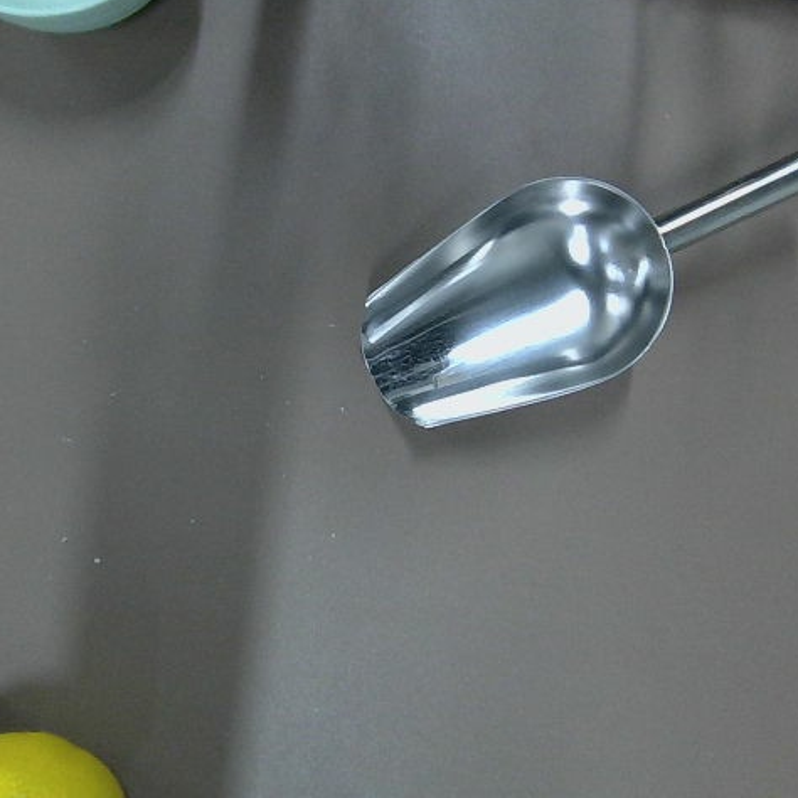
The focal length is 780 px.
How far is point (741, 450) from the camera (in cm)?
39.6
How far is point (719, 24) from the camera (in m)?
0.404
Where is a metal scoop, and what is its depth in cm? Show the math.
Pixel: (547, 293)
Edges: (574, 178), (654, 339)
Size in the image = √((654 − 574)² + (339 − 178)²) = 180 px
Real size ≈ 8.4 cm
Depth = focal length × real size / size in the image = 780 × 8.4 / 180 = 36.4 cm
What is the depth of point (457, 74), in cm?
40.1
